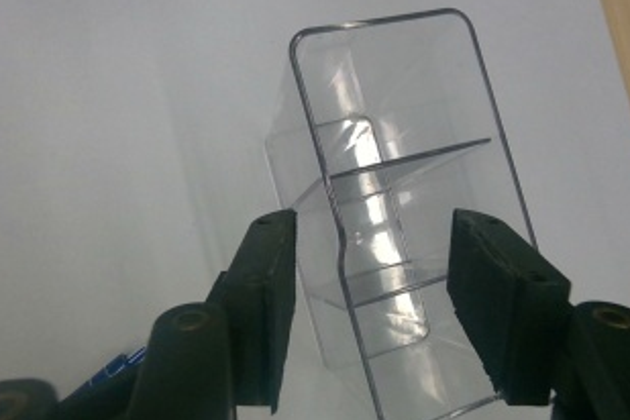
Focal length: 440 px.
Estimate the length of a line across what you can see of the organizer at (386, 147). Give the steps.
Real size ≈ 12.9 cm
Opposite edges: (351, 23), (459, 412)
Size in pixels = √((459 − 351)² + (412 − 23)²) = 404 px
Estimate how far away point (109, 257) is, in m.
0.204
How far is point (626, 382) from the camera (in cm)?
5.4
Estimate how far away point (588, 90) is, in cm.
27.6
